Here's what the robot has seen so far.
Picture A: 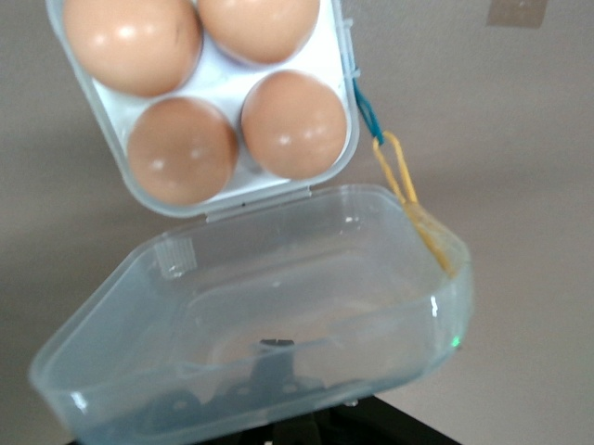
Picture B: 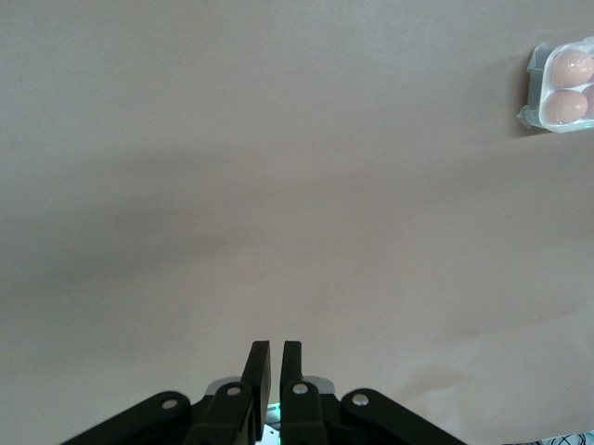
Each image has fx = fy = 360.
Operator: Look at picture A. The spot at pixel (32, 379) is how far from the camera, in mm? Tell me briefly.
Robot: 222 mm from the camera.
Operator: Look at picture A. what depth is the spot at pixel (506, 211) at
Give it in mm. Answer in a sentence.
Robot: Its depth is about 225 mm.
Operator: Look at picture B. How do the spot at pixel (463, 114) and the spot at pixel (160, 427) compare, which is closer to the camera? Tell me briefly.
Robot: The spot at pixel (160, 427), it seems.
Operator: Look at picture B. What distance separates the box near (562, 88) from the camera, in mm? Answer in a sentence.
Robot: The box near (562, 88) sits about 435 mm away.
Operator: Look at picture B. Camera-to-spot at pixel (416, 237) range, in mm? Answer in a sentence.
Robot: The spot at pixel (416, 237) sits about 534 mm away.
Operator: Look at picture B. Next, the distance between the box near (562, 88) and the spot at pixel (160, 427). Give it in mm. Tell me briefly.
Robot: Around 540 mm.
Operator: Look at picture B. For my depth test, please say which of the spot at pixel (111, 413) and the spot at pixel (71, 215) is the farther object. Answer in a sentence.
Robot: It's the spot at pixel (111, 413).
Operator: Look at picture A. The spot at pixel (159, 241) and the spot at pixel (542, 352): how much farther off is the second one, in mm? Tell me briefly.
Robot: Close to 85 mm.
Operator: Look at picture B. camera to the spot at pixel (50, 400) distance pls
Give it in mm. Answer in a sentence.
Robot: The spot at pixel (50, 400) sits about 565 mm away.
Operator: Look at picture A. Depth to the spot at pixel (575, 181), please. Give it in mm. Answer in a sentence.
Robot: I'd estimate 222 mm.
